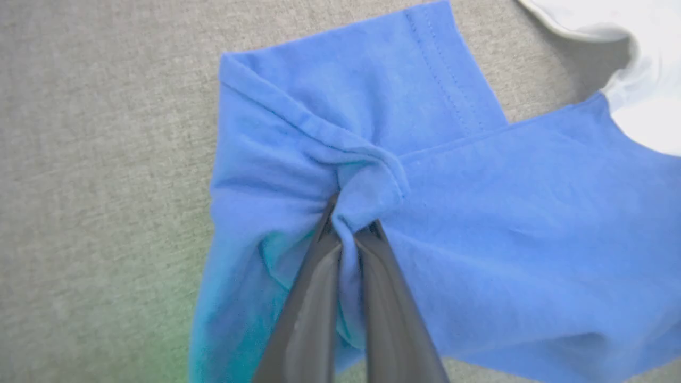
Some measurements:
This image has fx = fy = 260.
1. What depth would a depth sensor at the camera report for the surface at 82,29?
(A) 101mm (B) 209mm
A
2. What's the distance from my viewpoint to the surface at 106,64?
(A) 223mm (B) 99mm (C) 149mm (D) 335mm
B
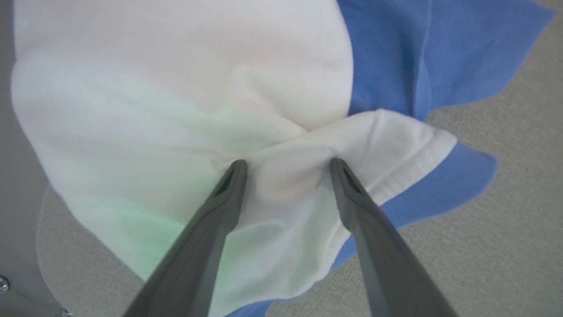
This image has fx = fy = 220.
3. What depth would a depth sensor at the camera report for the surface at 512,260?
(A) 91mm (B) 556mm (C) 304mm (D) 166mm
D
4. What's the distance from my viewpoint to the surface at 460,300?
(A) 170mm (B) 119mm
A
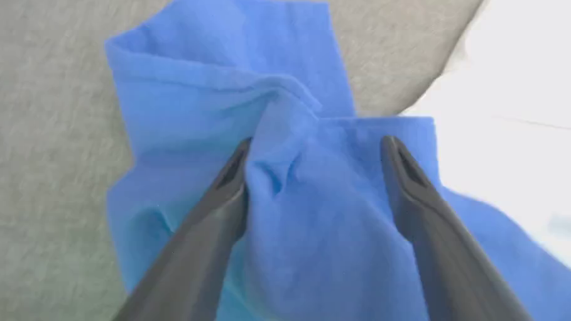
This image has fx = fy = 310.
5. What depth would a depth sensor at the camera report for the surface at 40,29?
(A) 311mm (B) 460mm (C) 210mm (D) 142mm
D
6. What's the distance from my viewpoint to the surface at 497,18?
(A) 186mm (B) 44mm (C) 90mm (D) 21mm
A
